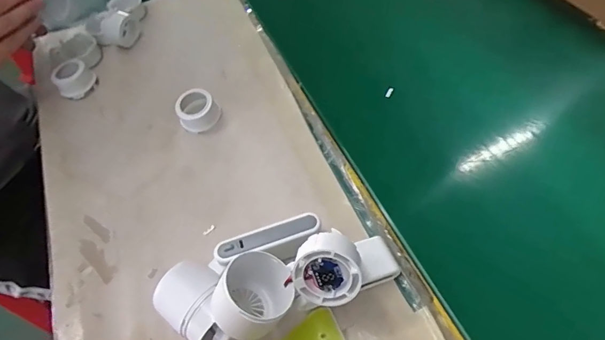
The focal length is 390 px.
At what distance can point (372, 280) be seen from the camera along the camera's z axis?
1.138 feet

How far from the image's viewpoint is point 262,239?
36.8cm

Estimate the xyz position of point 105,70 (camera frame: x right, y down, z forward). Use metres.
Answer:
(-0.309, -0.156, 0.610)

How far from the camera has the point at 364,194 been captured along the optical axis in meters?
0.430

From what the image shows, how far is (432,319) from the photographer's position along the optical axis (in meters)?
0.350

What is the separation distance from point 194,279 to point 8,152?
493 mm

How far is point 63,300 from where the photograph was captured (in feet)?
1.306

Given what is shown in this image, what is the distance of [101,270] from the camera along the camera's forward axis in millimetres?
412

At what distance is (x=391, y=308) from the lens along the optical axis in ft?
1.177

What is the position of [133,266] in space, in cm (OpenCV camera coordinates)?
(-17.8, 10.2, 41.1)

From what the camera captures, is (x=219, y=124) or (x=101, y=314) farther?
(x=219, y=124)

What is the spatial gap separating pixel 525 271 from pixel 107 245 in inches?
17.70

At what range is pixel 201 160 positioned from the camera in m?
0.476

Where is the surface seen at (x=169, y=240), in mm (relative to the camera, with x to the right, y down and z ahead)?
(-143, 76, 419)

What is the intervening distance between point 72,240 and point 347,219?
30.4 centimetres

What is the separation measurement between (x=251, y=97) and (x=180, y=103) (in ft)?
0.299

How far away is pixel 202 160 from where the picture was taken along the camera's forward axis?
0.476m

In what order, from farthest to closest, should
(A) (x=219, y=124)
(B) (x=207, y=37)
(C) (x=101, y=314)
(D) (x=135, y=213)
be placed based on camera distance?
(B) (x=207, y=37) → (A) (x=219, y=124) → (D) (x=135, y=213) → (C) (x=101, y=314)

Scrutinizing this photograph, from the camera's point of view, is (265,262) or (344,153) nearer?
(265,262)

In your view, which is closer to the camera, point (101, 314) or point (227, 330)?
point (227, 330)

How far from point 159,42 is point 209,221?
15.33 inches

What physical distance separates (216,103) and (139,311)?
260 mm

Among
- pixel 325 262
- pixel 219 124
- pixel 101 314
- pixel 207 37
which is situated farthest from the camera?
pixel 207 37
